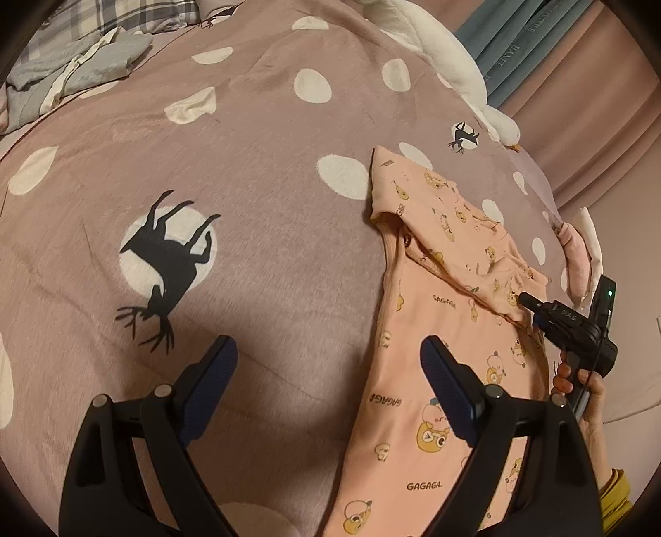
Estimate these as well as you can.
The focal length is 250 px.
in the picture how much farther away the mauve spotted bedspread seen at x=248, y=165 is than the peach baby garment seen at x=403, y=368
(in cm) 3.1
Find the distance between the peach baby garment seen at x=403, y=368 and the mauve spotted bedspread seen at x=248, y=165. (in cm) 19.5
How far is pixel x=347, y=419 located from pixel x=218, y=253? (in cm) 12.5
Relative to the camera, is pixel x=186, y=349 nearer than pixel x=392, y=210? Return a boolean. true
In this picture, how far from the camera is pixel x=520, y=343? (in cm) 25.3
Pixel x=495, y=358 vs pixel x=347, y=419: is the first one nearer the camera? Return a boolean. false
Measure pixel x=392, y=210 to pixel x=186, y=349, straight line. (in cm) 19.2
